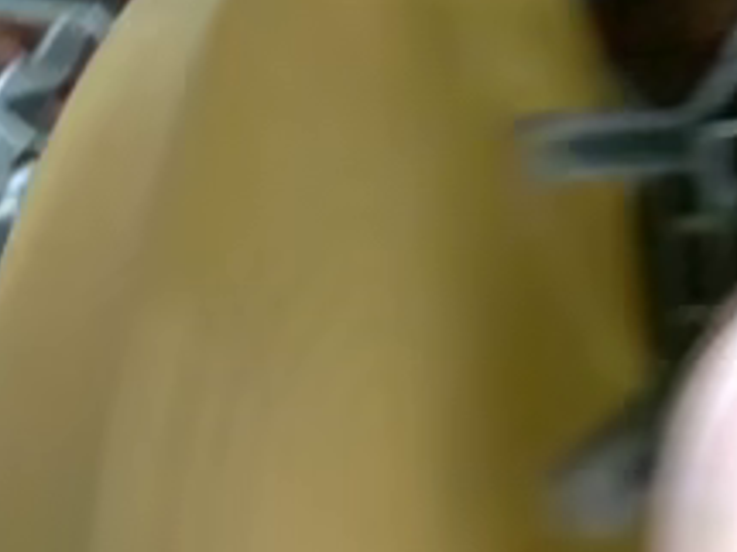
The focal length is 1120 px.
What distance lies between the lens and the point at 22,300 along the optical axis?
9.0 cm

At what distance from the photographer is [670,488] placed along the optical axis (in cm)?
16.0

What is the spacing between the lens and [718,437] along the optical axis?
0.502 feet

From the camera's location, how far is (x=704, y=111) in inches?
8.69

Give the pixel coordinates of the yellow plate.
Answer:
[306,317]

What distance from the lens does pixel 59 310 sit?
3.46 inches

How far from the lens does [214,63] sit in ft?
0.317

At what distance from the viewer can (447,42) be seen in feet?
0.467

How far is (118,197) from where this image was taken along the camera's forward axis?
3.55 inches
